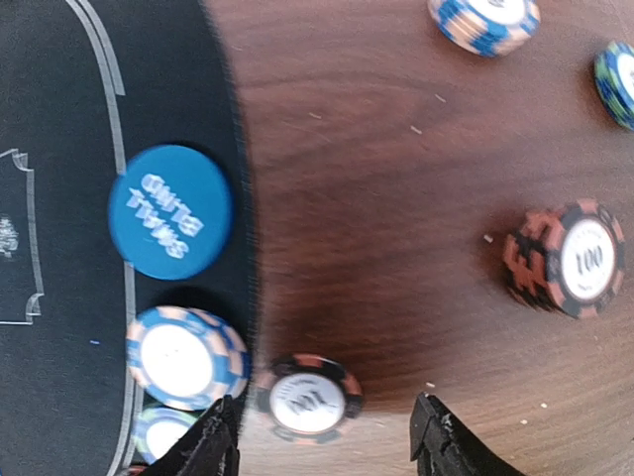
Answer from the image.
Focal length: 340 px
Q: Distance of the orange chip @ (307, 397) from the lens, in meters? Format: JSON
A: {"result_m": 0.117}
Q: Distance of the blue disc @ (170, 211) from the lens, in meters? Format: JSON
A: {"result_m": 0.109}
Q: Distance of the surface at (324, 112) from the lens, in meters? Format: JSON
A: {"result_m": 0.115}
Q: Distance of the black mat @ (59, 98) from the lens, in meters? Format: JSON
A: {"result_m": 0.113}
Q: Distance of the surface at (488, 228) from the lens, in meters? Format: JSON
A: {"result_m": 0.115}
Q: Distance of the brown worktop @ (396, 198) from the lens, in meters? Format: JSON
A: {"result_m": 0.115}
